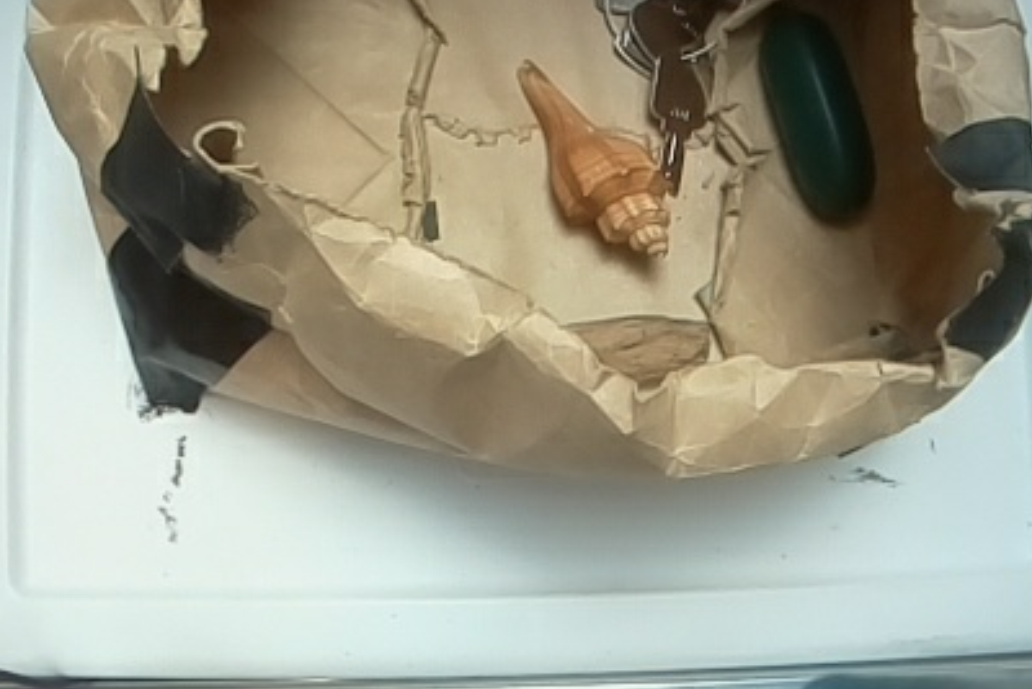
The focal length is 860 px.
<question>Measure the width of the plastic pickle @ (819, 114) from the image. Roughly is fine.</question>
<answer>3 cm</answer>
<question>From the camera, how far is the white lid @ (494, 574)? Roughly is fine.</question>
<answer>29 cm</answer>
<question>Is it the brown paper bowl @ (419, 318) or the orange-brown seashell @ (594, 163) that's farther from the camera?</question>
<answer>the orange-brown seashell</answer>
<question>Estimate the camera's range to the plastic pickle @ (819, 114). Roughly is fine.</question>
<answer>28 cm</answer>
